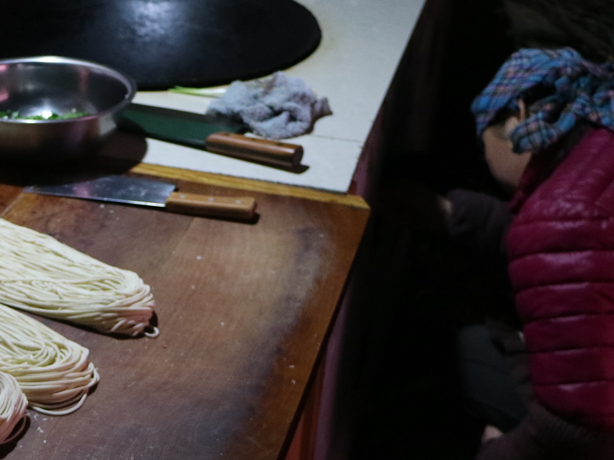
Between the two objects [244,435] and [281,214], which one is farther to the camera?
[281,214]

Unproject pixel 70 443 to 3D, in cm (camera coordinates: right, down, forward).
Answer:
(-24, 22, 105)

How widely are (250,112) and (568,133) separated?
1.84 ft

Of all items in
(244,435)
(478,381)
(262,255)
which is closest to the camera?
(244,435)

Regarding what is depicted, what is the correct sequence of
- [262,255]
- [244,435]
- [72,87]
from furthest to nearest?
[72,87]
[262,255]
[244,435]

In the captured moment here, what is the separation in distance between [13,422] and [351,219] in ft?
2.11

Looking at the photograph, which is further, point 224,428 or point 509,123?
point 509,123

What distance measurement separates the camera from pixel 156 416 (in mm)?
1097

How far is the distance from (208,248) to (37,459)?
0.47 metres

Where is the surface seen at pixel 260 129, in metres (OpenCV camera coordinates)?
(-0.08, -0.16, 1.70)

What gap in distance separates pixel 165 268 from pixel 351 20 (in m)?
1.08

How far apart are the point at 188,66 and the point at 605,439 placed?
3.31 ft

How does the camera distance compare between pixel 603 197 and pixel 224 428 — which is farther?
pixel 603 197

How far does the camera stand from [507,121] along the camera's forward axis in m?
2.01

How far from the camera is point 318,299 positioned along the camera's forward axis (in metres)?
1.33

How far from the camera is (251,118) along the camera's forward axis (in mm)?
1722

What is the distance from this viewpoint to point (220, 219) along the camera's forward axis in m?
1.49

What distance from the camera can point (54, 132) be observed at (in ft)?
4.99

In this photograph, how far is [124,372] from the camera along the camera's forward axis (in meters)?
1.16

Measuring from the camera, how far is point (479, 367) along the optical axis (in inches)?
92.5

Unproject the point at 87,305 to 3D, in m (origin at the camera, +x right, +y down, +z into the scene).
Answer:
(-0.26, 0.09, 1.22)

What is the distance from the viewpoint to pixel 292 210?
153 cm

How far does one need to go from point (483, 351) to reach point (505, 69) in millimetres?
693
